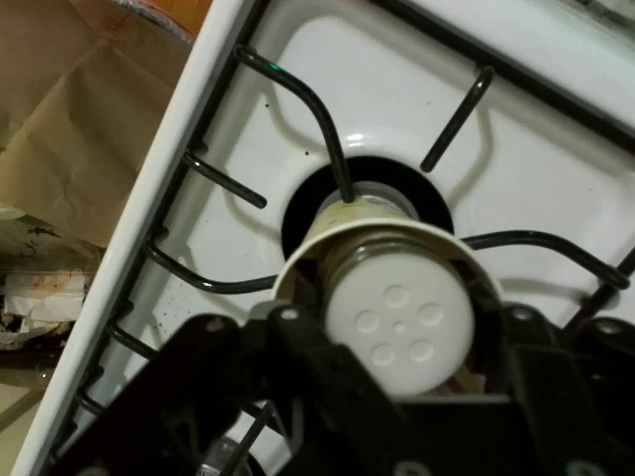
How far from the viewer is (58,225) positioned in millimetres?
392

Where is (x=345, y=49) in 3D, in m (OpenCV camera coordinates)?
(0.015, -0.100, 0.261)

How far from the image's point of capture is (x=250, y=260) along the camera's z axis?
0.998 ft

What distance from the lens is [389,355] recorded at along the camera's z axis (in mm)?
133

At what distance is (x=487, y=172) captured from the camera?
0.268m

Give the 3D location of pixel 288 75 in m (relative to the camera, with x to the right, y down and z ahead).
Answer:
(-0.014, -0.075, 0.224)

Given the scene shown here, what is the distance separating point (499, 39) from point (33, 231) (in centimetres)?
48.4

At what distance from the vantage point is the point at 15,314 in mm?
548

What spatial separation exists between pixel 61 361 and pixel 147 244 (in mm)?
123

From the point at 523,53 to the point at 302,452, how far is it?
0.215m

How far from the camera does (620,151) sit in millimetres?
246

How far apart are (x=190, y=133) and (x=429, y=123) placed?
131 mm

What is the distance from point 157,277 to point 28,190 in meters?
0.165

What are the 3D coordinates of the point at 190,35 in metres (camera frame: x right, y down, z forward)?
(-0.175, -0.280, 0.661)

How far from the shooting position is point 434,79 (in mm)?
258

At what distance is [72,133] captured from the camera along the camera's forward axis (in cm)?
43.5

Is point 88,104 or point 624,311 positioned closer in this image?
point 624,311

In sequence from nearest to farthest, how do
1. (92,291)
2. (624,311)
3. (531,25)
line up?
(531,25) < (624,311) < (92,291)

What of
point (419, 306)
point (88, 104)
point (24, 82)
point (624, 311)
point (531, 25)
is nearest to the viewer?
point (419, 306)

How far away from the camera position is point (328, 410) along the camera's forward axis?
0.278 feet

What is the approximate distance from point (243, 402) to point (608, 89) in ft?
0.708

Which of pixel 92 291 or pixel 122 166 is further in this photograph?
pixel 122 166

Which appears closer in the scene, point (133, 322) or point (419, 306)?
point (419, 306)
